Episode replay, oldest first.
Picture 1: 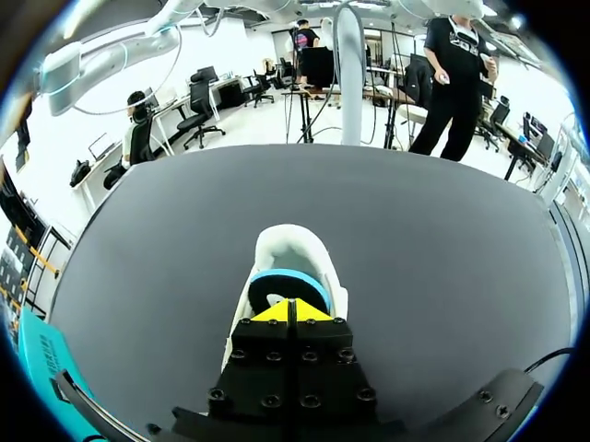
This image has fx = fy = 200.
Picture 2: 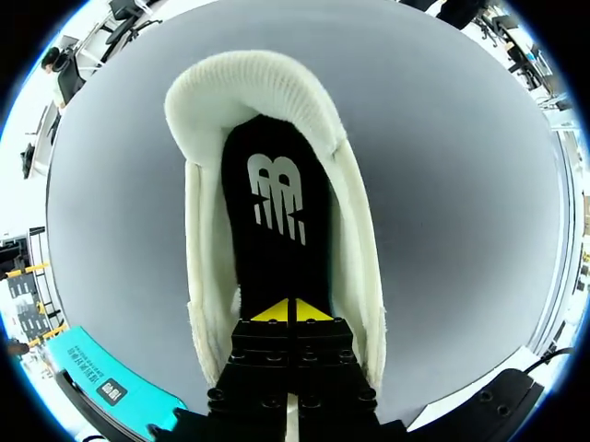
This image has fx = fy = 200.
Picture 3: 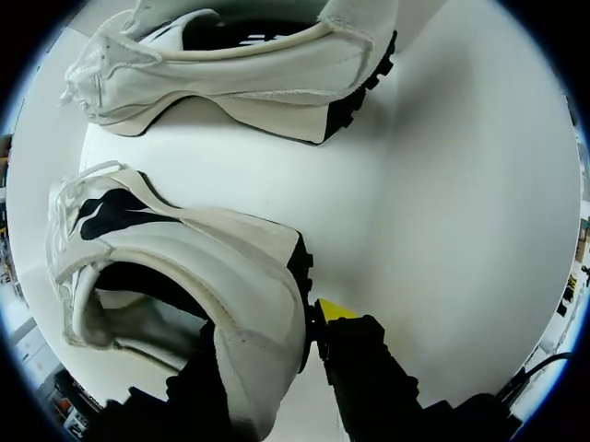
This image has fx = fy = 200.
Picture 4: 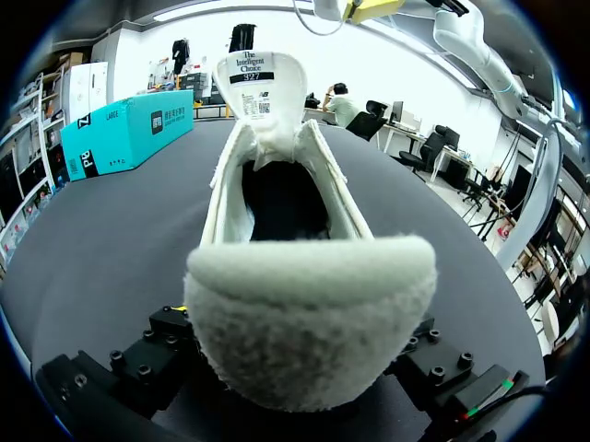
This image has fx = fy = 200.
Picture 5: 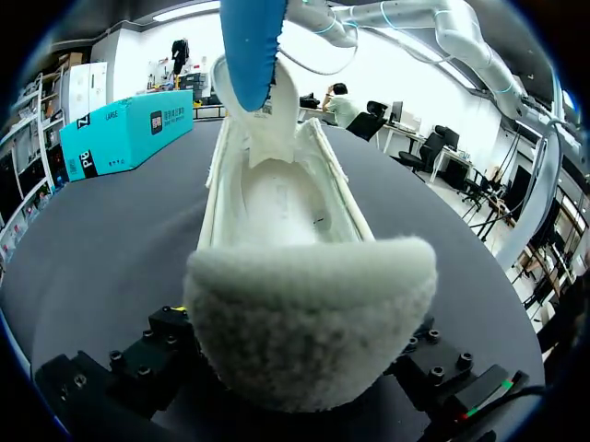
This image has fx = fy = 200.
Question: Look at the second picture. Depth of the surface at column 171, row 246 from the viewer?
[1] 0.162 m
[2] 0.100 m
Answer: 1

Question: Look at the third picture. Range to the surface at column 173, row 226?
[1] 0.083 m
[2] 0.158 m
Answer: 1

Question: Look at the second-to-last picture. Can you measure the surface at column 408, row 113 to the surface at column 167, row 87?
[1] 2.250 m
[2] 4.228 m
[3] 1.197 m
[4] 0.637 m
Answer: 2

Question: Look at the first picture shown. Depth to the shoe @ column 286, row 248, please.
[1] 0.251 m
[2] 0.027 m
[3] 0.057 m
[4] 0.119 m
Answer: 4

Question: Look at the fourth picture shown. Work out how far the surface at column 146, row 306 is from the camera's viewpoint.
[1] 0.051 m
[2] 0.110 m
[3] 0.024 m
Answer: 2

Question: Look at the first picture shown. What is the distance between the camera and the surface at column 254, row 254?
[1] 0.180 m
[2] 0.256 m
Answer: 2

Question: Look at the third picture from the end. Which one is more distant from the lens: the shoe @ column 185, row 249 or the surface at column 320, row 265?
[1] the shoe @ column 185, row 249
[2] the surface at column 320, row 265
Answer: 2

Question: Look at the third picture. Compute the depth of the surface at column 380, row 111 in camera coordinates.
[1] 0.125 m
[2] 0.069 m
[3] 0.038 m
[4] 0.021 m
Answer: 1

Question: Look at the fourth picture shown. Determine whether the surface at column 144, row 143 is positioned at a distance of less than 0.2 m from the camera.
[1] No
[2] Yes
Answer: 1

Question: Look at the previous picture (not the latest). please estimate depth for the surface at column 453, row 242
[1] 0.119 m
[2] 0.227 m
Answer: 2

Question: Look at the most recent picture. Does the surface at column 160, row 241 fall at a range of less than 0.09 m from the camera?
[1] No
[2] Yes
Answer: 1

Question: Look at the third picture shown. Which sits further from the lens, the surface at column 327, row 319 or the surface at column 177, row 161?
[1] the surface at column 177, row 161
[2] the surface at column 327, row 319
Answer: 1

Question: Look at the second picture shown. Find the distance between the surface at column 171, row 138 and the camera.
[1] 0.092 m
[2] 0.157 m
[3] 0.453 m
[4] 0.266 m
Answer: 2

